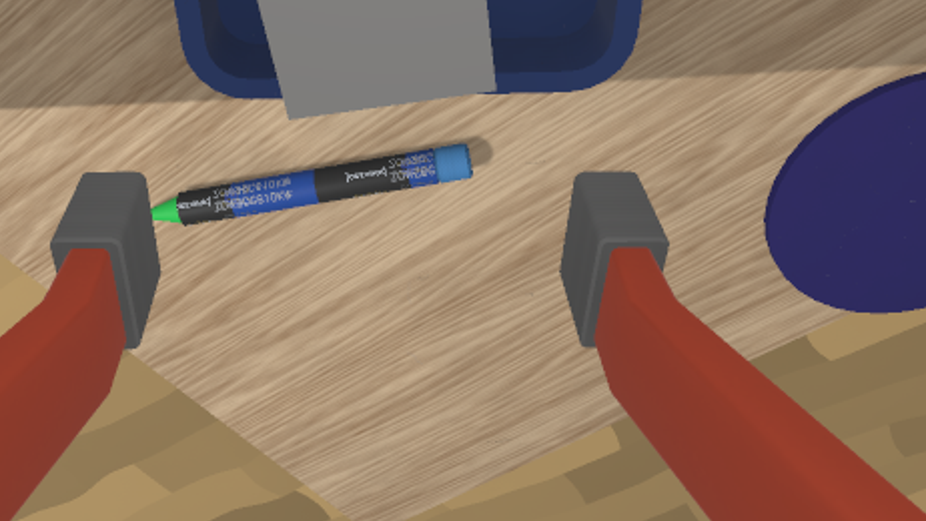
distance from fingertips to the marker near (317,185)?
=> It measures 14.3 centimetres.
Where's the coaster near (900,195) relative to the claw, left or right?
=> Right, I think.
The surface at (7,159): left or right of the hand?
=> For the surface at (7,159), it's left.
